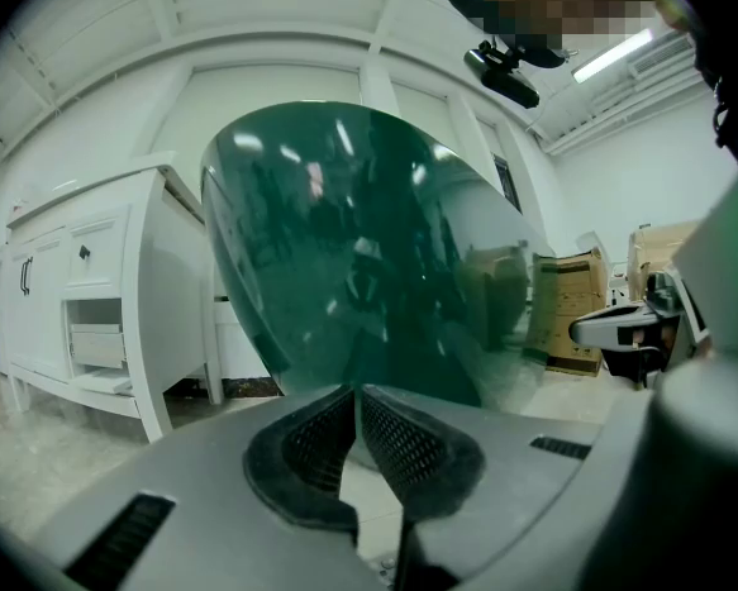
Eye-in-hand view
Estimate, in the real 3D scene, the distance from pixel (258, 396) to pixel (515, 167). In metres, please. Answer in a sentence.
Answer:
I get 3.36 m.
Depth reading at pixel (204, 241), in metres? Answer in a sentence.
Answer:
The depth is 0.61 m.
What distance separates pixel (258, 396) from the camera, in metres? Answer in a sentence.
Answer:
It's roughly 0.68 m from the lens.
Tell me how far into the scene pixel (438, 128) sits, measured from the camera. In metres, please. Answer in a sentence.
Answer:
Pixel (438, 128) sits about 1.47 m away.
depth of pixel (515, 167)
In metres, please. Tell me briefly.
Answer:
1.86 m.
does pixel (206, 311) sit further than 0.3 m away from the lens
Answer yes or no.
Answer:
yes
